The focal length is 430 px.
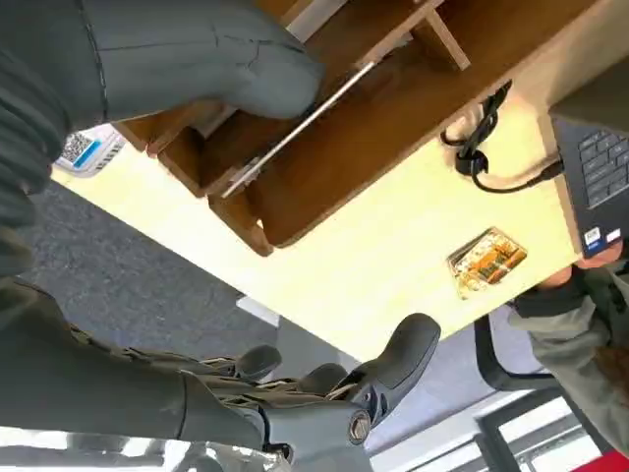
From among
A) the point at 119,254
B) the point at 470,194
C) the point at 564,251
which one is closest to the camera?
the point at 470,194

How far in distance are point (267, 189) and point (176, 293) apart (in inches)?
54.17

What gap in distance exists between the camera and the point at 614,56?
1.013 ft

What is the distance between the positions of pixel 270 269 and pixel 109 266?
1.100m

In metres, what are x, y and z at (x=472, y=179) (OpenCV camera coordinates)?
(0.137, -0.049, 0.365)

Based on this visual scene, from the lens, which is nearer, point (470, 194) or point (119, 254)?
point (470, 194)

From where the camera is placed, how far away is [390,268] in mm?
425

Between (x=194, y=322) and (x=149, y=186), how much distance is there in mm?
1398

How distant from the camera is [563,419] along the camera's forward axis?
9.931 feet

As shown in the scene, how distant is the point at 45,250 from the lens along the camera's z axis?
1.205 m

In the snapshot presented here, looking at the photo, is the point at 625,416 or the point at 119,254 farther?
the point at 119,254

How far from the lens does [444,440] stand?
10.250 feet

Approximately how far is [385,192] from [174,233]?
17.0 cm

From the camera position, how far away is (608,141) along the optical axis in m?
0.354

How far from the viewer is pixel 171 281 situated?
4.652 feet

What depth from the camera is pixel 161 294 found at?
4.762 ft

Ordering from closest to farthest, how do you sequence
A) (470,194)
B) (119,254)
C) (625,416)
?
(470,194)
(625,416)
(119,254)

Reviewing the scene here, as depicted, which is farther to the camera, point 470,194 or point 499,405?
point 499,405

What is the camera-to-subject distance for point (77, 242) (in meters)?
1.216

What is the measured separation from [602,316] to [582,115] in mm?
542

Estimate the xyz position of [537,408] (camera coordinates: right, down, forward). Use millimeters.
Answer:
(1639, 1272, 3064)

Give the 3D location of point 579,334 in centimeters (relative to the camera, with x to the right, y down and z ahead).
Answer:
(43.0, 16.1, 67.5)

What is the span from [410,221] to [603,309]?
51.0 cm
